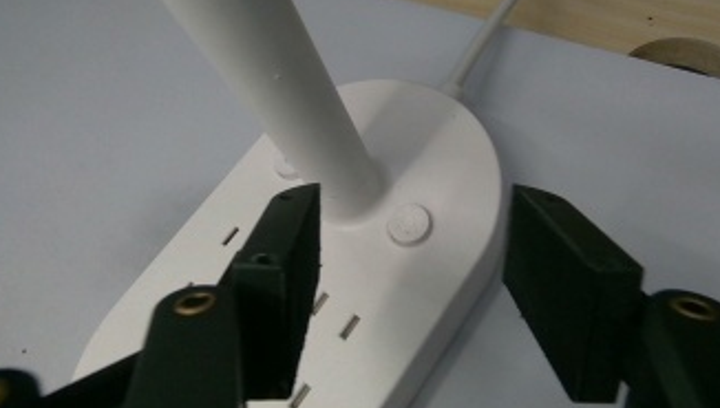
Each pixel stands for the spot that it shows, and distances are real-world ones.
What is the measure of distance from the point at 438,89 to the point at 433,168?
0.048m

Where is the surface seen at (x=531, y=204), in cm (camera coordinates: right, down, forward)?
(3.2, 0.0, 8.9)

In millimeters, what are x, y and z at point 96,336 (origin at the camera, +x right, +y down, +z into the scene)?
(-91, 46, 168)

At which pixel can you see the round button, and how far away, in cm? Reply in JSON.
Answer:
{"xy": [407, 221], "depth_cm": 15.1}

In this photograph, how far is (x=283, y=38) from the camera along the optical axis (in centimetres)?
9.7

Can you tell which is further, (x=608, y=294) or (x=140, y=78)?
(x=140, y=78)

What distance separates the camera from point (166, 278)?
0.170m

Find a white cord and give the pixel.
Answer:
(500, 14)

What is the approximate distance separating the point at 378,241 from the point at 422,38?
0.120 m

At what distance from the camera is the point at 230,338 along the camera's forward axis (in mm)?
62

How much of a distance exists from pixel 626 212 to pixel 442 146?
6.7 centimetres

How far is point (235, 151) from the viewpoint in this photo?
0.228 meters

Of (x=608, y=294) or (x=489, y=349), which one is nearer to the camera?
(x=608, y=294)

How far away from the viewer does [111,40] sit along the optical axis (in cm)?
30.2

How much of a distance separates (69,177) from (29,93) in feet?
0.301

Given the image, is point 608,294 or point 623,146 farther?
point 623,146

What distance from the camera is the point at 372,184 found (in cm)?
15.1

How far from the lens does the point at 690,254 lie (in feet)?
0.499

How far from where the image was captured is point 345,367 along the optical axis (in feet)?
0.455
